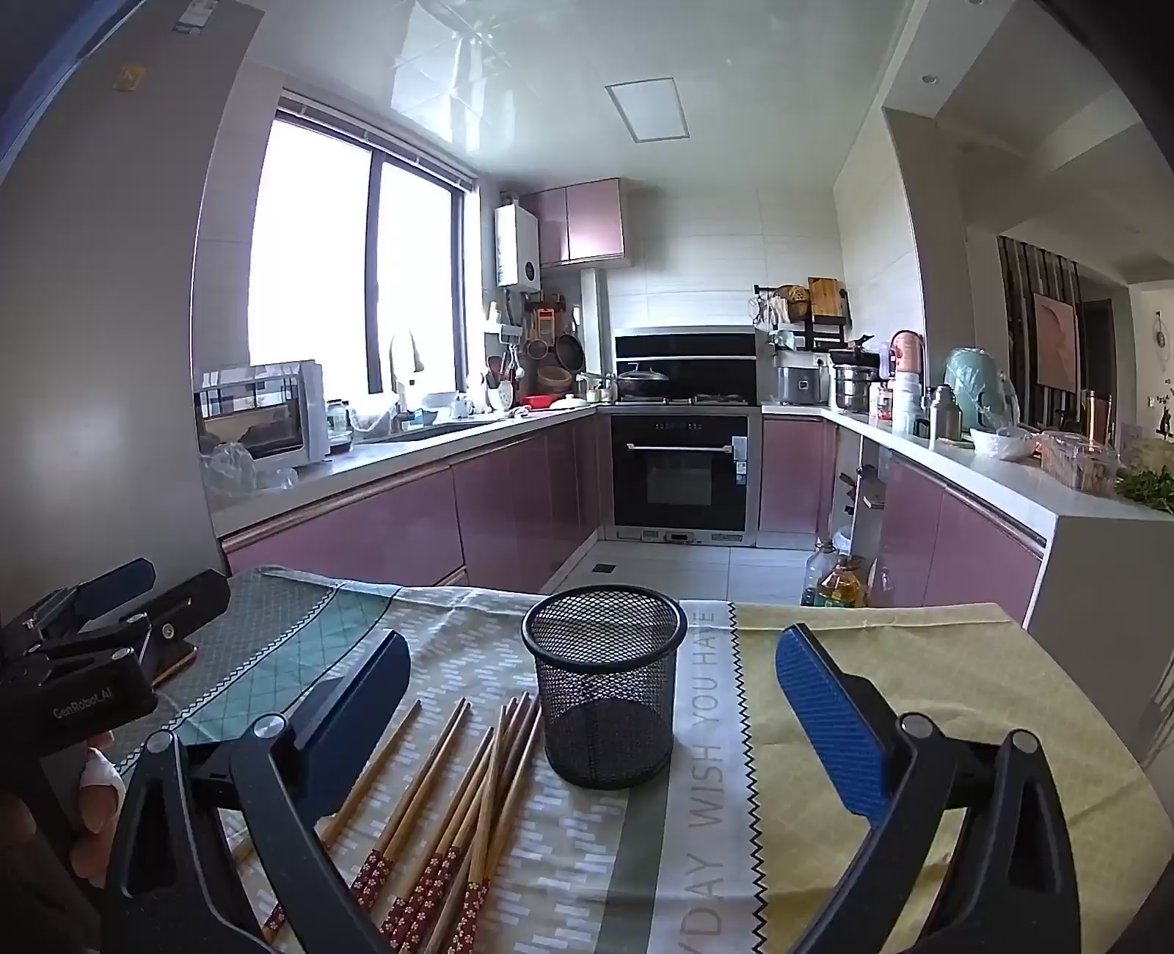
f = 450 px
width of the oven located at (687, 472) in scene	0.83 meters
nearer of the oven located at (687, 472) and the yellow cloth	The yellow cloth
